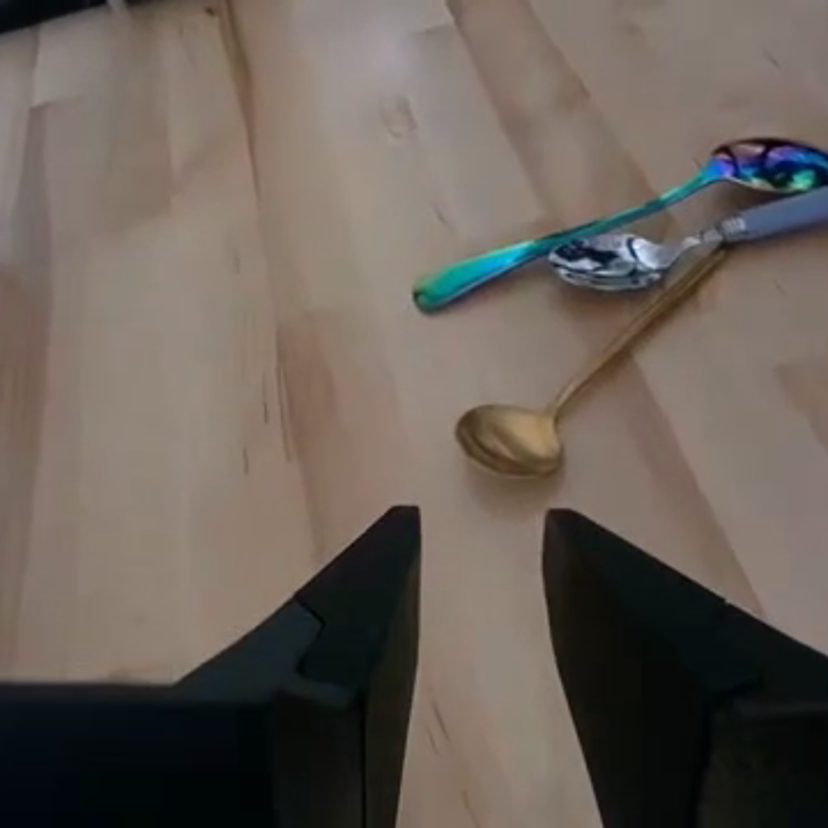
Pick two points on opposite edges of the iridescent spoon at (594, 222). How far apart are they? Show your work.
Actual size ~ 18.7 cm
Edge pixels: (423, 277), (822, 150)
Apparent size = sqrt((822 - 423)**2 + (277 - 150)**2) = 419 px
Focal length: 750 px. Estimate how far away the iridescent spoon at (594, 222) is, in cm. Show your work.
Depth = focal length * actual size / apparent size = 750 * 18.7 / 419 = 33.5 cm
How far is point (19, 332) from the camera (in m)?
0.363
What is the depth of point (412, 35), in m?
0.456
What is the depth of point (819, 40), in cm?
39.1
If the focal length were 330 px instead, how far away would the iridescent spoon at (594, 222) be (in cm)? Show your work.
Depth = focal length * actual size / apparent size = 330 * 18.7 / 419 = 14.7 cm
